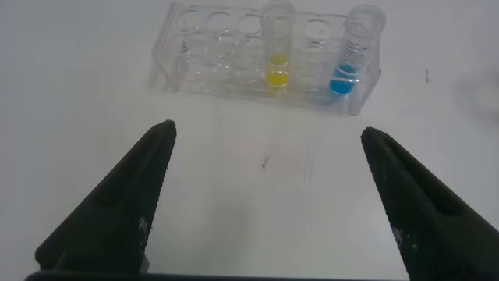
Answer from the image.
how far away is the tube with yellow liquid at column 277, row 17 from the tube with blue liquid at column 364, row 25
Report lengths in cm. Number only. 7.3
